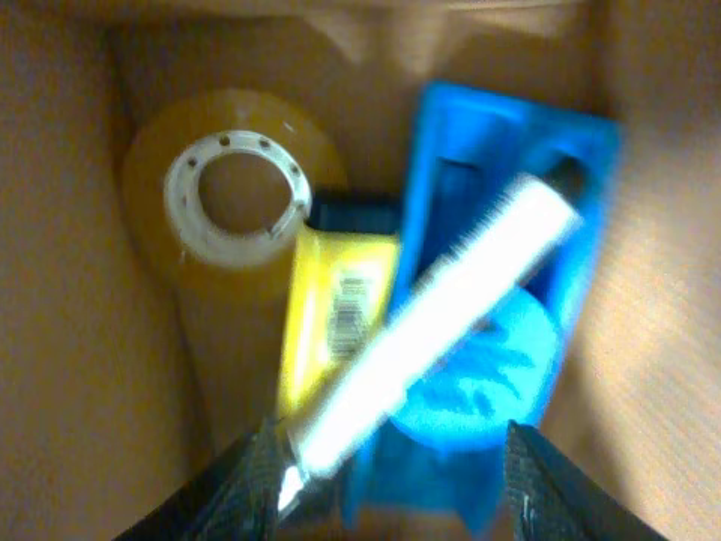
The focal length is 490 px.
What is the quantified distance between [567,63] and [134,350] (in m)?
0.143

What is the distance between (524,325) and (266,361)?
3.33 inches

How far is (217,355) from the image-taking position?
0.533ft

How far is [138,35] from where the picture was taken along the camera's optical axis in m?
0.128

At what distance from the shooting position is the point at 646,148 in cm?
11.6

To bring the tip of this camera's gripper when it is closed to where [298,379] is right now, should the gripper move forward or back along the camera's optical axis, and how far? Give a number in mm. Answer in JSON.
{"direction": "forward", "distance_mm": 33}

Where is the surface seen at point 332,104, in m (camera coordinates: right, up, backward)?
(-0.008, 0.046, -0.137)

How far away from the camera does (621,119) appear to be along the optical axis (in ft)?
0.414

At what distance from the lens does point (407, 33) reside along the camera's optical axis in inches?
5.19

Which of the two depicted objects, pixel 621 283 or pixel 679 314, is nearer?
pixel 679 314

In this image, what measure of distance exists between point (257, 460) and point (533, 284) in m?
0.088

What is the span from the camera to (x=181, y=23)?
0.128 meters

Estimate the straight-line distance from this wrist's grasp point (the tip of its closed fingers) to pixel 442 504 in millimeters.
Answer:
94

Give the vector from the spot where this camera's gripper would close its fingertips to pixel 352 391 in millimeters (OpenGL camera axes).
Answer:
(-9, 5, -27)

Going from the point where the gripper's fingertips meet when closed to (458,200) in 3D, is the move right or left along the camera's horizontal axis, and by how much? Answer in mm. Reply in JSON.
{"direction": "right", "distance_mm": 20}

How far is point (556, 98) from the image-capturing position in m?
0.138

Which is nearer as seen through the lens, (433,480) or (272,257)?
(272,257)

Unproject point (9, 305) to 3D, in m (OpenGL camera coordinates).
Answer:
(-0.063, -0.006, -0.092)

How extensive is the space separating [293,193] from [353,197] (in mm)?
27

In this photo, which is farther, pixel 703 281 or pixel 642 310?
pixel 642 310

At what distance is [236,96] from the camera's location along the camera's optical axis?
4.81 inches

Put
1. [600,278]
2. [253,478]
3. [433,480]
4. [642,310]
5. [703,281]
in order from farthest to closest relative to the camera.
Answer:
1. [433,480]
2. [600,278]
3. [642,310]
4. [703,281]
5. [253,478]

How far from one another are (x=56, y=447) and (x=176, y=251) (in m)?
0.052

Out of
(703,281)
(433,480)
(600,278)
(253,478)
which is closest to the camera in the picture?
(253,478)

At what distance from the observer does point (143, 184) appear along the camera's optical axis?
0.413 ft

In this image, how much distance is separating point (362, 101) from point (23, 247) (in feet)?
0.288

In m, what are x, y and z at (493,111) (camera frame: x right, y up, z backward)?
(0.033, 0.040, -0.120)
